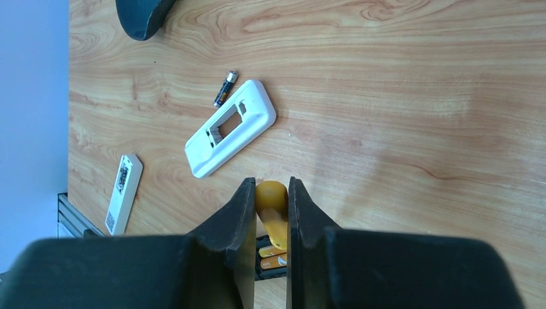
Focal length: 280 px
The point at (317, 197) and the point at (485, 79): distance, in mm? 143
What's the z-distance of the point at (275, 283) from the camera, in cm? 27.2
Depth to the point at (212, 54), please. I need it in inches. 12.4
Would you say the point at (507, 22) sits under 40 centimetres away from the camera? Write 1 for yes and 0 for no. 1
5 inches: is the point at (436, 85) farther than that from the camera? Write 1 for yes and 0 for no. 1
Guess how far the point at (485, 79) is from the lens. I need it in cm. 16.3
